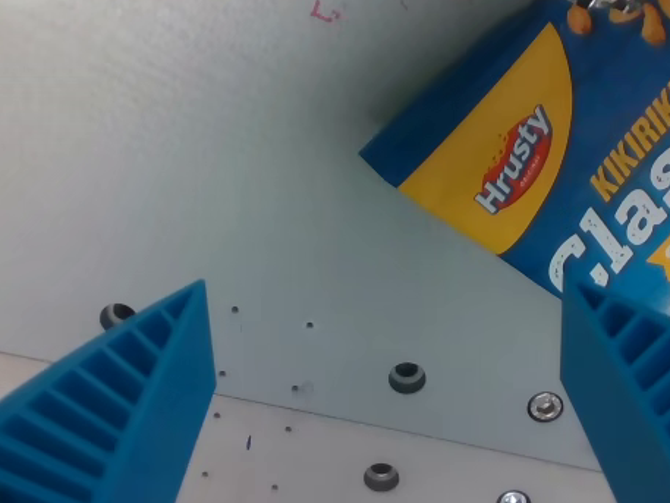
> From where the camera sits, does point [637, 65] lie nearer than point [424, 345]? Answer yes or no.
yes
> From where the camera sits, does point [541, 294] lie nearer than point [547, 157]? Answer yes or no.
no
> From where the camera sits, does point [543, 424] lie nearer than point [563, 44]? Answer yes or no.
no
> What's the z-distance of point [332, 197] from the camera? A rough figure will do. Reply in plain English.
Around 41 cm.
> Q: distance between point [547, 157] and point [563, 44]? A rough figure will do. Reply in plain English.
Roughly 5 cm.
